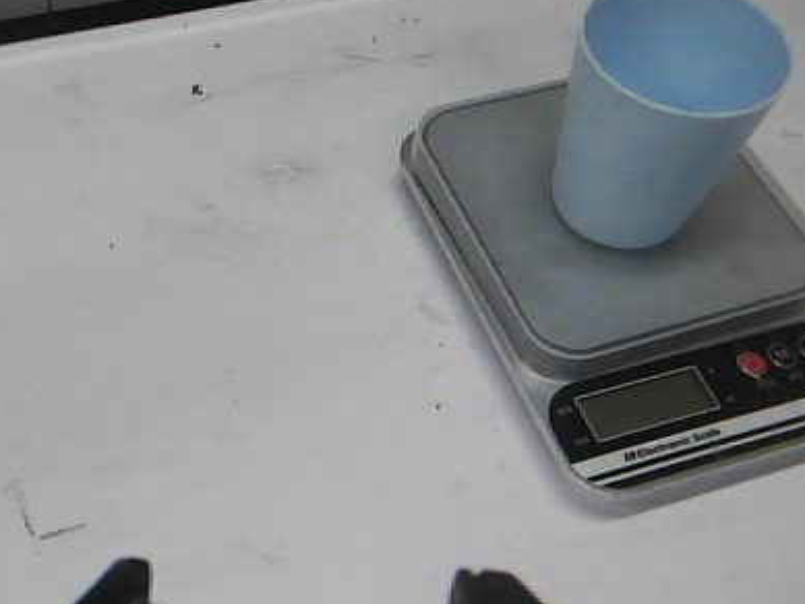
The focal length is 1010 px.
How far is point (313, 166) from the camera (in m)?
0.485
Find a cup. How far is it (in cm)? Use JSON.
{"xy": [683, 65], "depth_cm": 39.5}
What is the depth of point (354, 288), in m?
0.446
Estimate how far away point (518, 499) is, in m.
0.393
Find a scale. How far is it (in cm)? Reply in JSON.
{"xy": [679, 367], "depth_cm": 40.6}
